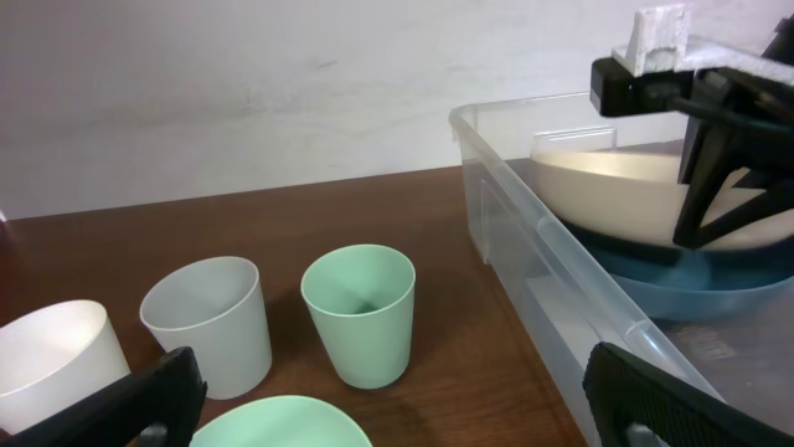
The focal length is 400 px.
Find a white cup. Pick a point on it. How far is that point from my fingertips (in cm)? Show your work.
Where the fingertips would meet: pixel (394, 367), depth ≈ 9.5 cm
White cup: pixel (202, 308), depth ≈ 31.1 cm
Ahead = object depth − fingertip depth = 31.1 − 9.5 = 21.6 cm
Right of the fingertips ≈ -15.1 cm
Down from the fingertips ≈ 3.1 cm
Distance = √(ahead² + right² + down²) = √(21.6² + (-15.1)² + 3.1²) = 26.5 cm
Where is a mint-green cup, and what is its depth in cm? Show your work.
Location: (360, 279)
Edge pixels: (358, 245), (358, 386)
Size in the image = 386 − 245 = 141 px
Actual size ≈ 10.1 cm
Distance = focal length × actual size / size in the image = 400 × 10.1 / 141 = 28.7 cm
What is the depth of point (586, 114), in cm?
41.8
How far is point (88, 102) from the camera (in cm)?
54.4
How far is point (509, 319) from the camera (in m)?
0.34
